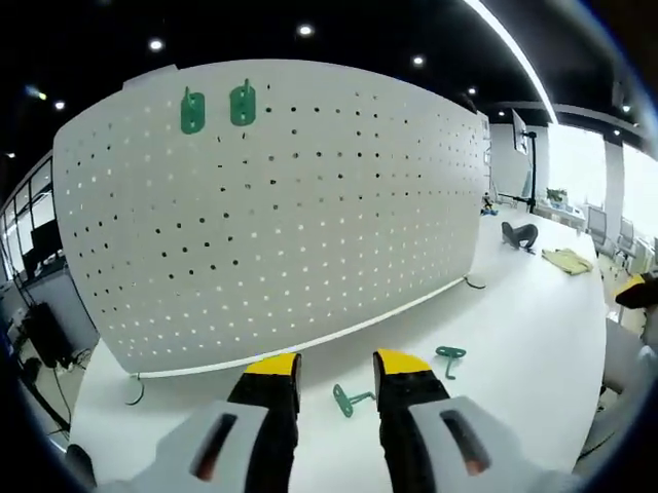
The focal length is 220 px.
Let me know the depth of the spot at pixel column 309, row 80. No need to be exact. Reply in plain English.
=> The estimated depth of the spot at pixel column 309, row 80 from the camera is 178 millimeters.
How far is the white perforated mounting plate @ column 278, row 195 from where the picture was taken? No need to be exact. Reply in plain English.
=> The camera sees the white perforated mounting plate @ column 278, row 195 at a depth of 211 millimeters.
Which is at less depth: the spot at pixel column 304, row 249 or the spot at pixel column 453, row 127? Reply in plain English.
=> Of the spot at pixel column 304, row 249 and the spot at pixel column 453, row 127, nearest the camera position is the spot at pixel column 304, row 249.
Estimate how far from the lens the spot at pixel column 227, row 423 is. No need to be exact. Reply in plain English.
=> The distance from the camera to the spot at pixel column 227, row 423 is 50 millimeters.
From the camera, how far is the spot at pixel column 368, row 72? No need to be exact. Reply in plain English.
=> The distance from the camera to the spot at pixel column 368, row 72 is 198 millimeters.
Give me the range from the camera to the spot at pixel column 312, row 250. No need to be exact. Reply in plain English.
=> Measured from the camera, the spot at pixel column 312, row 250 is 249 millimeters away.
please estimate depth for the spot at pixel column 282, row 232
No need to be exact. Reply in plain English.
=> In this image, the depth of the spot at pixel column 282, row 232 is roughly 227 millimeters.
